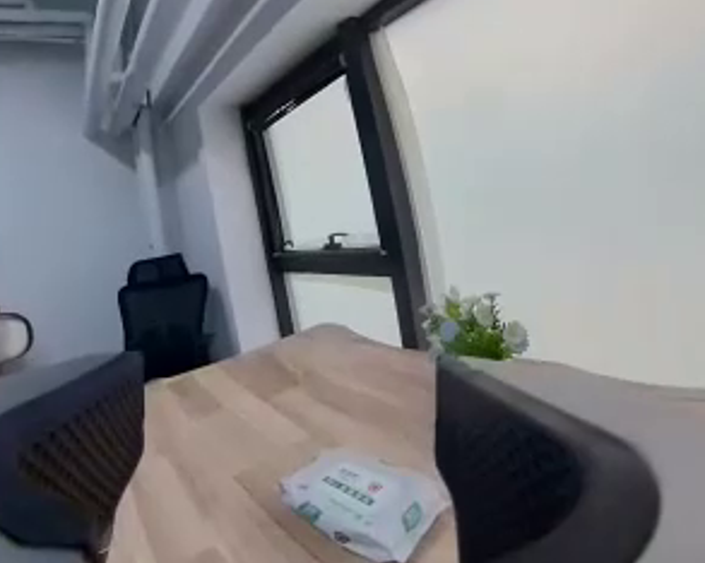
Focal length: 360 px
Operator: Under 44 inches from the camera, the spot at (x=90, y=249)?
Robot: No
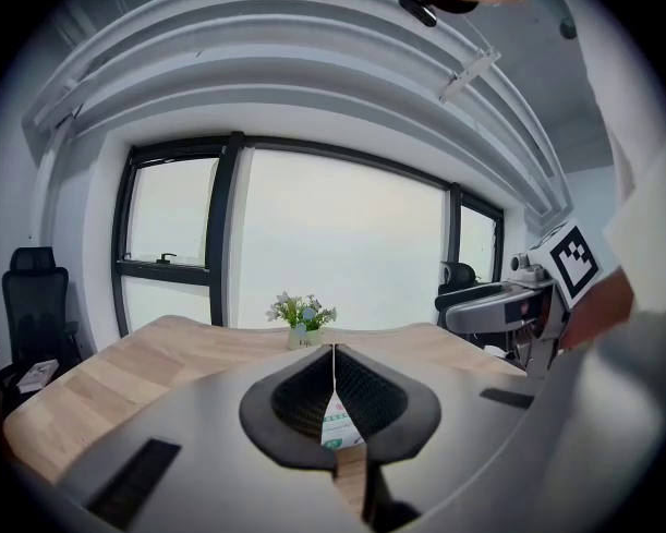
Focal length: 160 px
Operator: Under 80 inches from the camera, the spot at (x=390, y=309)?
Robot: Yes
